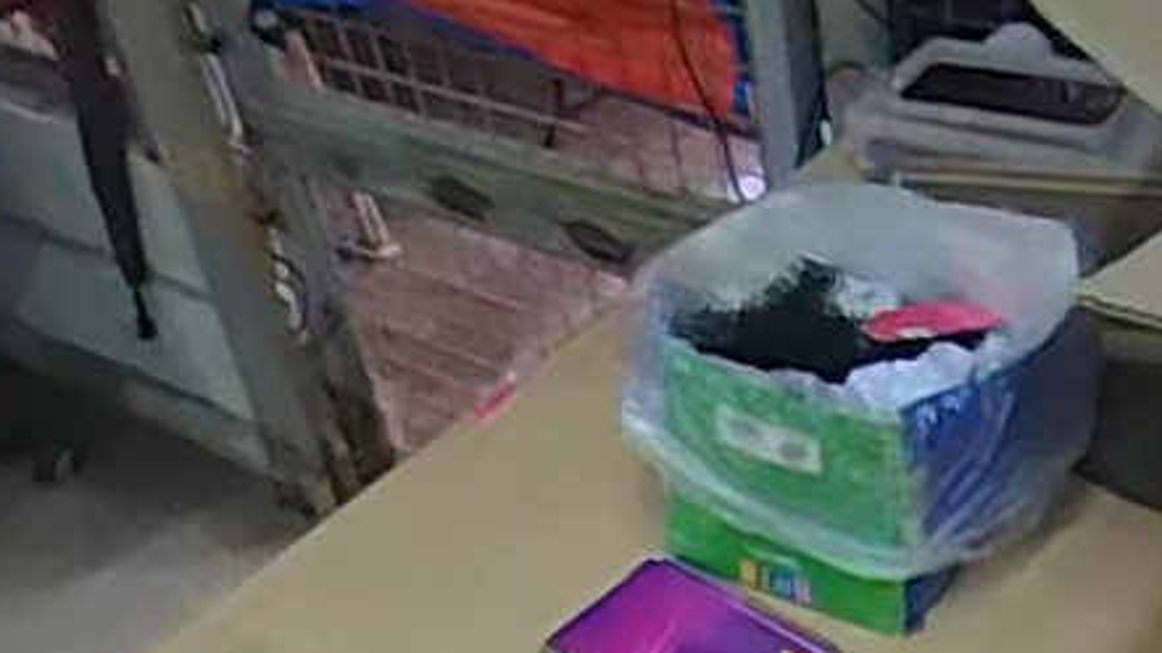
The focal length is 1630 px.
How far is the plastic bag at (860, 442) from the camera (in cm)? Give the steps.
Edge pixels: (620, 408), (1096, 408)
Physical size ≈ 26.1 cm
Size in pixels = 1096 - 620 = 476 px
Depth = focal length × physical size / size in pixels = 1630 × 26.1 / 476 = 89.4 cm
